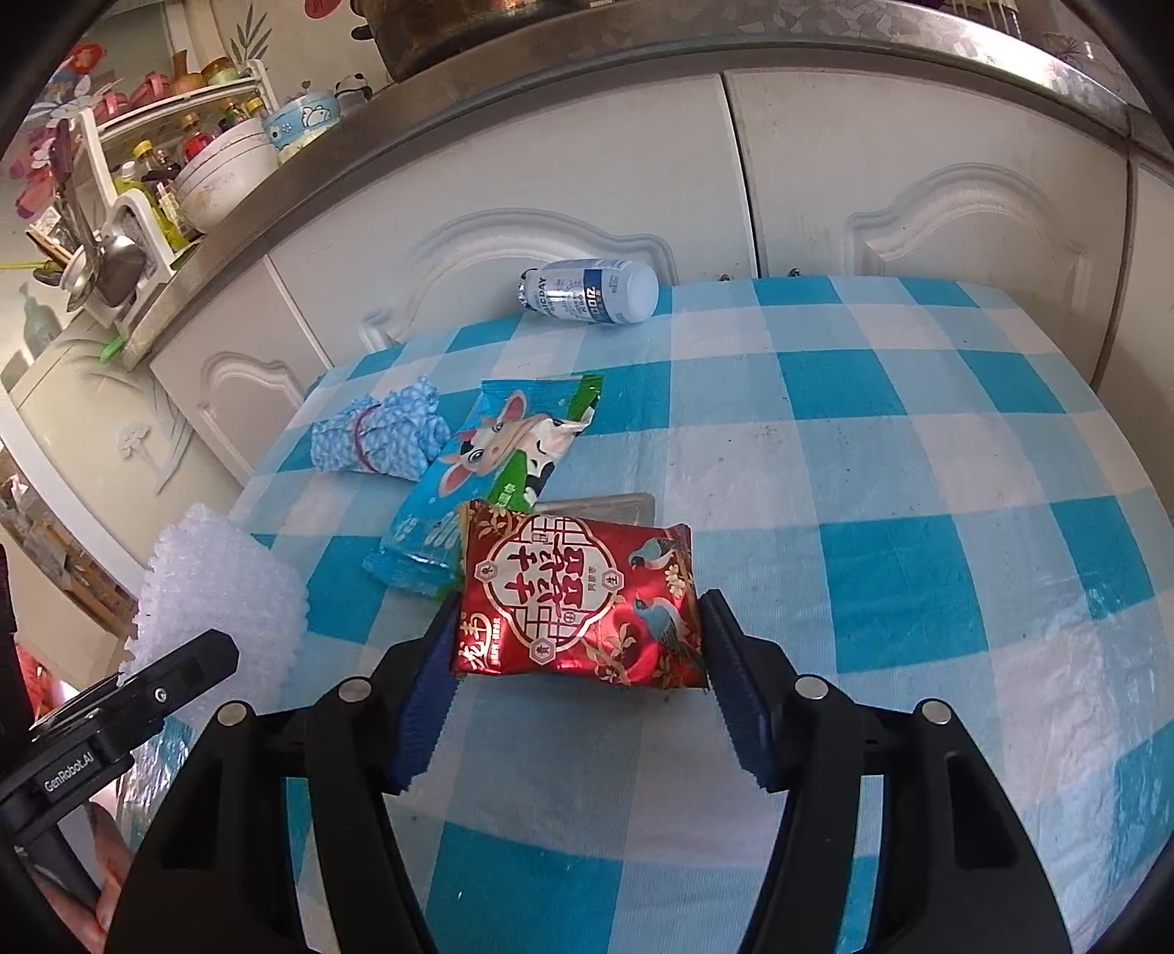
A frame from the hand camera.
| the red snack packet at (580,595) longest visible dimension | 0.061 m |
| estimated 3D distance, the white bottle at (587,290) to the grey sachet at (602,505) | 0.150 m |
